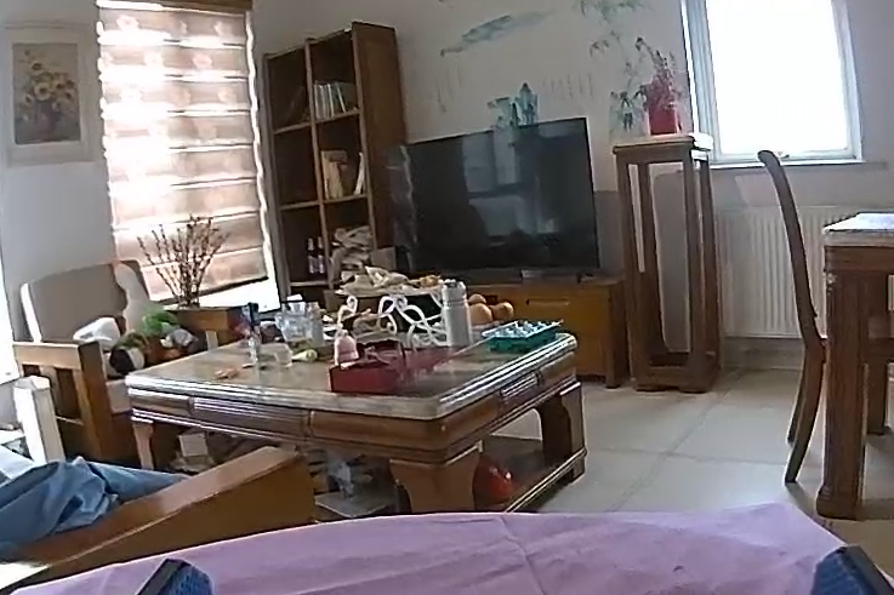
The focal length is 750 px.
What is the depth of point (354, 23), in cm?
390.3
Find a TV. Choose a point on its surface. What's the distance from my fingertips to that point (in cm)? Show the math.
Where the fingertips would meet: at (518, 565), depth ≈ 12.9 cm
TV: at (505, 199), depth ≈ 371.0 cm
Forward = object depth - fingertip depth = 371.0 - 12.9 = 358.1 cm
Right of the fingertips ≈ -3.8 cm
Down from the fingertips ≈ -84.1 cm
Distance = √(forward² + right² + down²) = √(358.1² + (-3.8)² + (-84.1)²) = 367.9 cm
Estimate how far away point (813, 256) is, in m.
3.126
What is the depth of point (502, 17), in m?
3.746
